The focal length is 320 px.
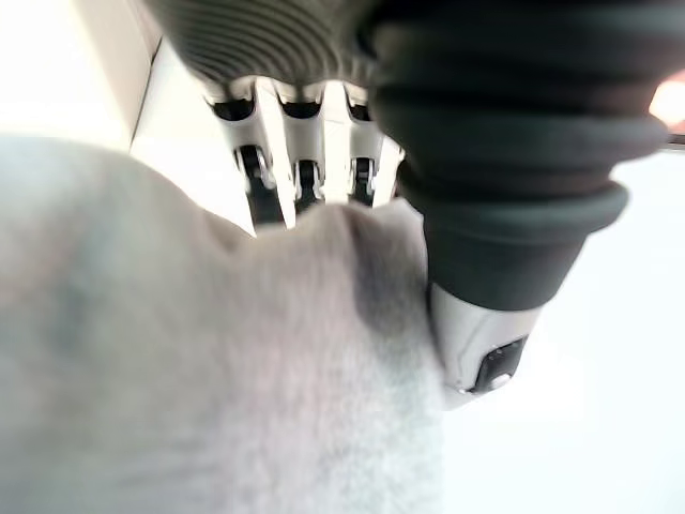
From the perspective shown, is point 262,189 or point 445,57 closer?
point 445,57

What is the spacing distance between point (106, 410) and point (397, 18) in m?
0.09

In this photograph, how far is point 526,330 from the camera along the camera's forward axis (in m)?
0.09

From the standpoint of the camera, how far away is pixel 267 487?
7.9 centimetres

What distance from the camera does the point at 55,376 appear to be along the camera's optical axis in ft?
0.20

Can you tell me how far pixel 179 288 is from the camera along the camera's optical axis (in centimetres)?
7.8

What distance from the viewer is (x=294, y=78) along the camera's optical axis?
0.253ft

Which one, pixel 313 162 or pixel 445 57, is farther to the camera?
pixel 313 162

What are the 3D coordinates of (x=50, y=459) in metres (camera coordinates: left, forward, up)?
(0.054, 0.057, -0.035)

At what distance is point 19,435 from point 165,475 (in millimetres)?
26

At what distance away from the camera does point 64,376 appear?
0.06m

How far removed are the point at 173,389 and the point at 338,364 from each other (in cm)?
4.4

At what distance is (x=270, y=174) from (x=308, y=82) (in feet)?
0.20

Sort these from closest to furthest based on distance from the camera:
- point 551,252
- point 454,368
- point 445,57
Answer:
point 445,57 < point 551,252 < point 454,368

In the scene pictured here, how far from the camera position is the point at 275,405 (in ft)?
0.28

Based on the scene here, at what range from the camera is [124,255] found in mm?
73

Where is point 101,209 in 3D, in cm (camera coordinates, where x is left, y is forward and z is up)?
(5.5, 7.2, 1.2)

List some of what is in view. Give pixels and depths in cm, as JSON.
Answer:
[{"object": "cushion", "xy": [215, 375], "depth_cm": 7.9}]
